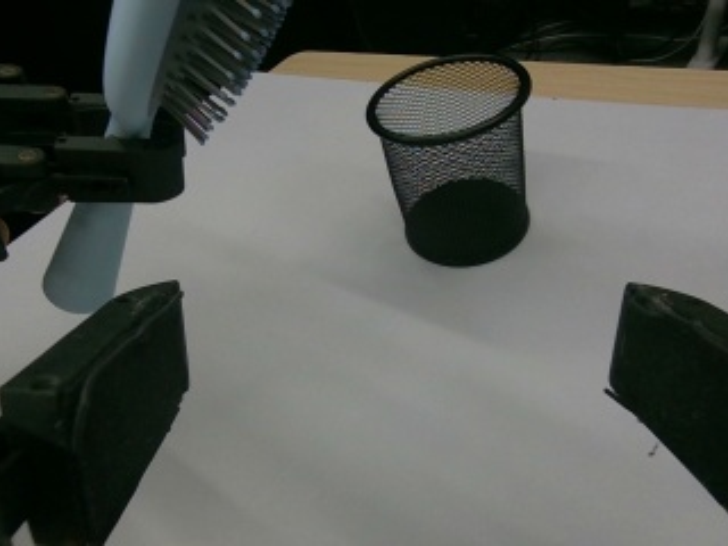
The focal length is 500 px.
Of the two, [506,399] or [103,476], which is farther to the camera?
[506,399]

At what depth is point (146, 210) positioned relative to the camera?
455 millimetres

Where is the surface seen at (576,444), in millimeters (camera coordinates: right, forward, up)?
(96, 224, -78)

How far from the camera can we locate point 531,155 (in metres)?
0.373

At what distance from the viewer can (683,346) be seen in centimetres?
7.7

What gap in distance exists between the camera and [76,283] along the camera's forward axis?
206 mm

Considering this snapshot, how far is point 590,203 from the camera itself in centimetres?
32.3

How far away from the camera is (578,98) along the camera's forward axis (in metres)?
0.441

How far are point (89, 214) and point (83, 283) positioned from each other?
0.034 m

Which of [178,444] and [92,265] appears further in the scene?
[178,444]

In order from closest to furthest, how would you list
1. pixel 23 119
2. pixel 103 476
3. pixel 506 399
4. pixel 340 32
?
1. pixel 103 476
2. pixel 23 119
3. pixel 506 399
4. pixel 340 32

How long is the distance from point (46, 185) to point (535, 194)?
28.9 centimetres

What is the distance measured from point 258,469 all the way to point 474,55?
0.859 ft

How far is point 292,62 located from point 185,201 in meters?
0.318

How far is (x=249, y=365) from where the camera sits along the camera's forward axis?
303mm

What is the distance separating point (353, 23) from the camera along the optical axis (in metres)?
1.617

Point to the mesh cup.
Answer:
(453, 160)

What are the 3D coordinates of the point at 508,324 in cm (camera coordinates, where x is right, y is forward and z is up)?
(8.0, 27.7, -2.8)
